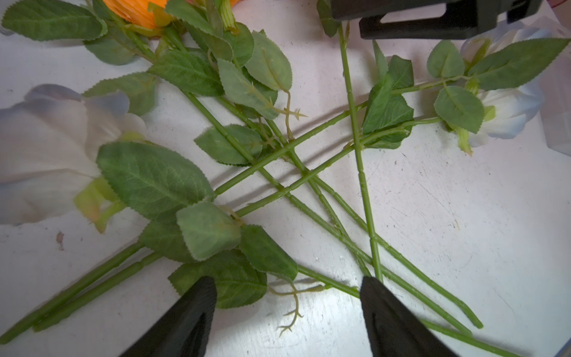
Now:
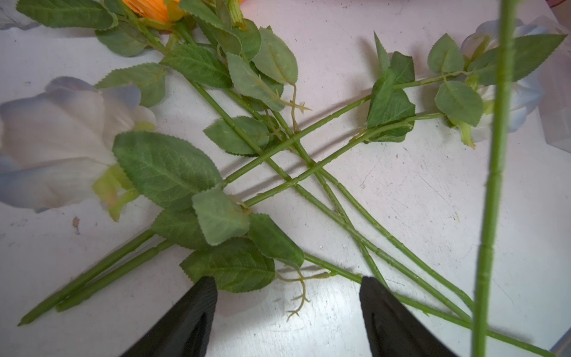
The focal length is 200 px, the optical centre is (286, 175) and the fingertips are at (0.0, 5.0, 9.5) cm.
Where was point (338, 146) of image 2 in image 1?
[332, 153]
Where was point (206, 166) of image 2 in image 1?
[196, 177]
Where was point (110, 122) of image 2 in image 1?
[95, 132]
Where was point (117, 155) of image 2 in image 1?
[101, 167]
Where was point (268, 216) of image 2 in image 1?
[261, 227]
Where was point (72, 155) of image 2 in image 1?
[52, 167]
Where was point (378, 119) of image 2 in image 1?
[374, 125]
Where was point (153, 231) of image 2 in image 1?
[140, 244]
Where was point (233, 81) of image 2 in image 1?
[224, 89]
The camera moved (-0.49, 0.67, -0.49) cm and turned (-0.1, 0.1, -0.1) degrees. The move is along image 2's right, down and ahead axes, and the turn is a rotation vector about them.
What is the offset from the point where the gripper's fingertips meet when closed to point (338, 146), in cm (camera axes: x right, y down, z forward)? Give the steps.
In image 1: (332, 153)
Lens distortion: small
Without the rotation = (332, 153) rotated by (0.1, -0.1, 0.1) degrees = (332, 153)
Parallax in y = 153 - 146 = 7 px, too small to triangulate
Depth by eye ≈ 19.0 cm
Right of the camera ≈ 4.9 cm
Down from the camera ≈ -2.6 cm
Offset = (right, down, depth) - fingertips = (4.9, -2.6, 19.0) - (0.0, 5.0, 9.5) = (4.9, -7.6, 9.5) cm
Between the fingers? no
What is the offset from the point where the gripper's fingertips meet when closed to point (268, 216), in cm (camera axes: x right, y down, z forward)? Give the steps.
In image 1: (261, 227)
Lens distortion: small
Without the rotation = (261, 227) rotated by (0.1, -0.1, 0.1) degrees = (261, 227)
Parallax in y = 227 - 216 = 11 px
Pixels from centre = 227 - 175 = 52 px
Depth = (focal length · move down - pixels from centre · move ahead) / parallax = (200 · 0.67 - 52 · (-0.49)) / 11 = (134 - (-25.48)) / 11 = 159.48 / 11 = 14.5 cm
Right of the camera ≈ -1.3 cm
Down from the camera ≈ 2.8 cm
Offset = (right, down, depth) - fingertips = (-1.3, 2.8, 14.5) - (0.0, 5.0, 9.5) = (-1.3, -2.2, 5.0) cm
Between the fingers? no
